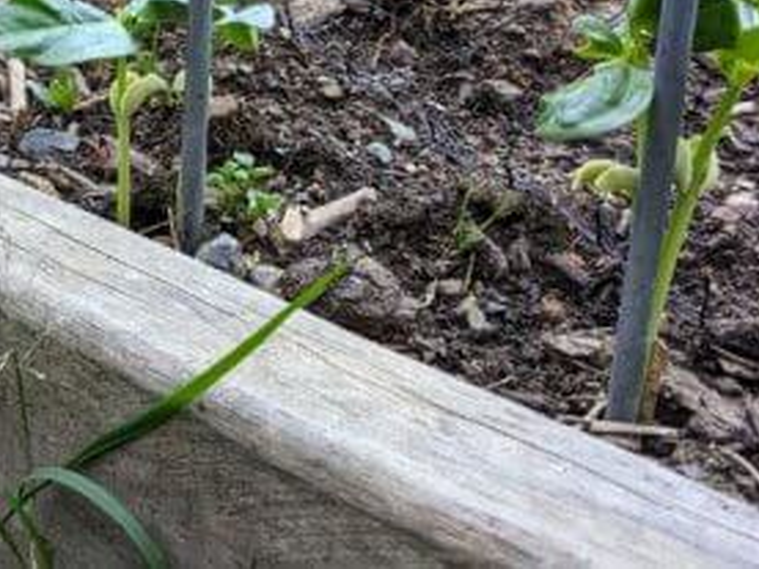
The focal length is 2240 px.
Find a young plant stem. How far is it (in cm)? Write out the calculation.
Pixel: (688, 207)
Opposite edges: (650, 388), (730, 81)
Size in pixels = sqrt((730 - 650)^2 + (388 - 81)^2) = 317 px
Real size ≈ 9.2 cm
Distance from the camera = focal length * real size / size in pixels = 2240 * 9.2 / 317 = 65.0 cm
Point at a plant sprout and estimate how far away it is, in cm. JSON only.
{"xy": [738, 64], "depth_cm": 62.9}
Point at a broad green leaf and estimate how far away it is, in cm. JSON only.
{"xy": [53, 26], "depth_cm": 72.7}
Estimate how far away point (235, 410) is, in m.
0.620
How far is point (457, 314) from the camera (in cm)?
72.5
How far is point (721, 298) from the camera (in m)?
0.732
